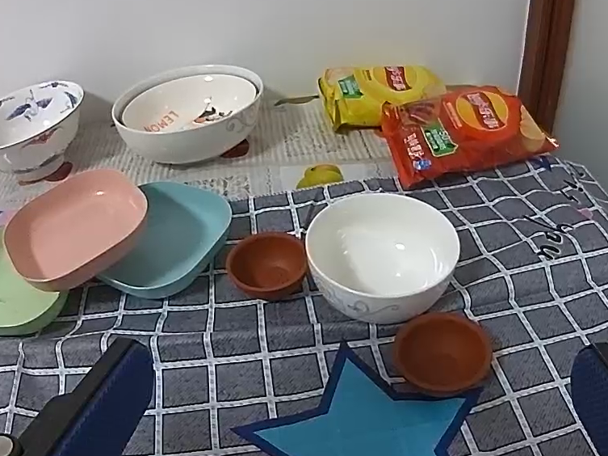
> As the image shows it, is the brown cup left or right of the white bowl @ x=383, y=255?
left
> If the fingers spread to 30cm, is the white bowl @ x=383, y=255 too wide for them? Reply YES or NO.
NO
